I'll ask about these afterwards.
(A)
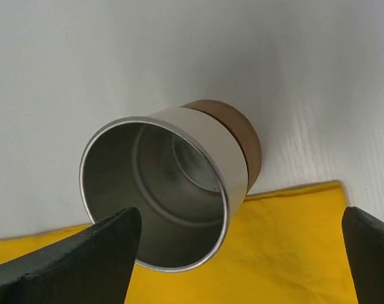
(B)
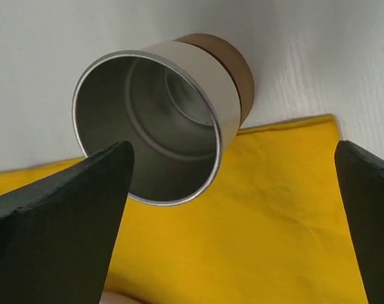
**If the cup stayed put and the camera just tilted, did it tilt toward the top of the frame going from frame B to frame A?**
Yes

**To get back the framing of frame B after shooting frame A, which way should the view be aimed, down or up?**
Down

